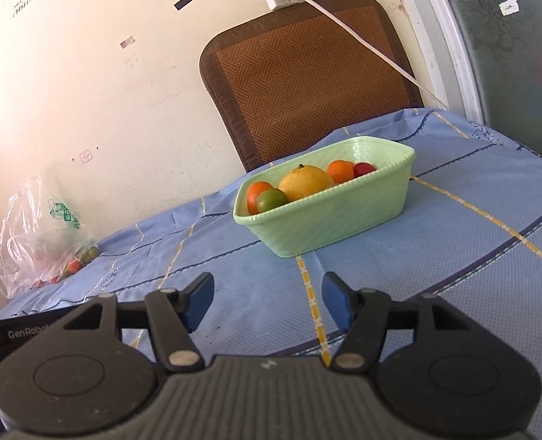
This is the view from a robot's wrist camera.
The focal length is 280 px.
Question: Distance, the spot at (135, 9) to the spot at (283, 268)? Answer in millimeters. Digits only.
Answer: 560

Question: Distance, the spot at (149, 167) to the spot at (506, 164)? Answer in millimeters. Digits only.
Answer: 588

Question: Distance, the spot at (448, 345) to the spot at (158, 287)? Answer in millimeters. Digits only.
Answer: 293

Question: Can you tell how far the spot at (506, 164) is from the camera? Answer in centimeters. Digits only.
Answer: 22.1

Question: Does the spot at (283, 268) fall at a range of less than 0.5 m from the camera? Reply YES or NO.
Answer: YES

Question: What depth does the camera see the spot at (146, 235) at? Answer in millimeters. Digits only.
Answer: 525

